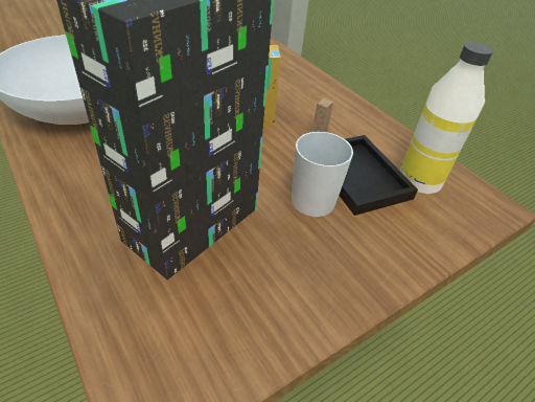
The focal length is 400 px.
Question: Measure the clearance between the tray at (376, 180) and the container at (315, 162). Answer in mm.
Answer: 8

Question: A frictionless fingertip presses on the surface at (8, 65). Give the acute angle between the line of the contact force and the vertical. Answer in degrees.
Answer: 75

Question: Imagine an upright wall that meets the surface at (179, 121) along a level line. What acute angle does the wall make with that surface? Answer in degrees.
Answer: 0

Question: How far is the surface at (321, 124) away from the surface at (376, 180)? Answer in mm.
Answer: 124

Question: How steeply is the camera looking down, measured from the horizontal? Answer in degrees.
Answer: 44

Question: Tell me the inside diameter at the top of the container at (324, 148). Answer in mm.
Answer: 62

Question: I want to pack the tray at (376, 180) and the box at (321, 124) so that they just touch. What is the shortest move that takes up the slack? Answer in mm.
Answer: 33

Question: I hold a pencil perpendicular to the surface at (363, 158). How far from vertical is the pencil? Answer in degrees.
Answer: 0

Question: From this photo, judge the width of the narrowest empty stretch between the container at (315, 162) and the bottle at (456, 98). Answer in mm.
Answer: 102

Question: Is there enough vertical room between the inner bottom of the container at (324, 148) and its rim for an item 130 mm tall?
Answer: no

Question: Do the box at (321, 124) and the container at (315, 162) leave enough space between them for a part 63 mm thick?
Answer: yes

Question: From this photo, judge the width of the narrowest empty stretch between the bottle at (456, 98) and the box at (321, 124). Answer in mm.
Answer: 125

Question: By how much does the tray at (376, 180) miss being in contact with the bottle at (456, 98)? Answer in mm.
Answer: 6

